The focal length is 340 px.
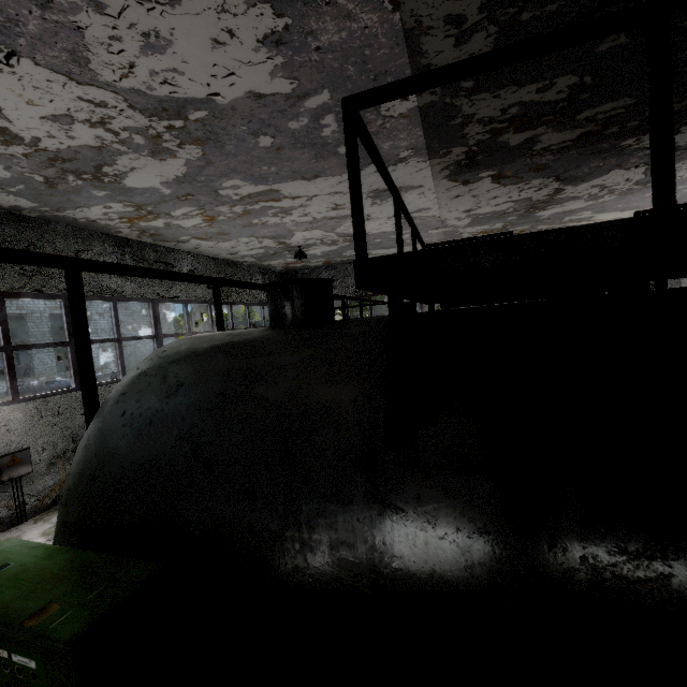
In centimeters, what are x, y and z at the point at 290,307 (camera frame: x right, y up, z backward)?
(-52, 35, -338)

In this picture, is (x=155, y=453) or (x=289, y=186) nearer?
(x=155, y=453)

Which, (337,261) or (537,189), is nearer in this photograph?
(537,189)

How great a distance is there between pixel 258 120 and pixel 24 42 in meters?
2.64

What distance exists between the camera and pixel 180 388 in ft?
9.32

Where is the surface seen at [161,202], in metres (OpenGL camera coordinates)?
(-4.25, 3.30, -8.02)

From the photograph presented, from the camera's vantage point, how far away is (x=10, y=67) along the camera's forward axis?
12.6 ft

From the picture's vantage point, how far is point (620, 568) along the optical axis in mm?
1480

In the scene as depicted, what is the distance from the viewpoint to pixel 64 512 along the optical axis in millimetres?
2594

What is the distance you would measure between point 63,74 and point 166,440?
458 centimetres

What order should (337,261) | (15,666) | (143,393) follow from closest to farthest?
1. (15,666)
2. (143,393)
3. (337,261)

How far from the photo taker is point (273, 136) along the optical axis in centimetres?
573

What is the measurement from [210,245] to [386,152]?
7.91 m

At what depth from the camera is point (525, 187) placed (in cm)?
932

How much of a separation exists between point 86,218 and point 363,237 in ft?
32.6

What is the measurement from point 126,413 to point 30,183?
21.8 ft

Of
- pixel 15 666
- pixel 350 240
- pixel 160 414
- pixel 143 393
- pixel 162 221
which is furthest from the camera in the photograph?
pixel 350 240

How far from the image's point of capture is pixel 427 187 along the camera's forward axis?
8648 millimetres

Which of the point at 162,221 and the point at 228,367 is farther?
the point at 162,221

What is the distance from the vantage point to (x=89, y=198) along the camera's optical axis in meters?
7.43

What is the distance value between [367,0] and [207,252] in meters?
11.3

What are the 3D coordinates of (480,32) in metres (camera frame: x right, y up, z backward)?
(1.59, 3.60, -3.98)

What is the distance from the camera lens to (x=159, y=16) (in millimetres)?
3410
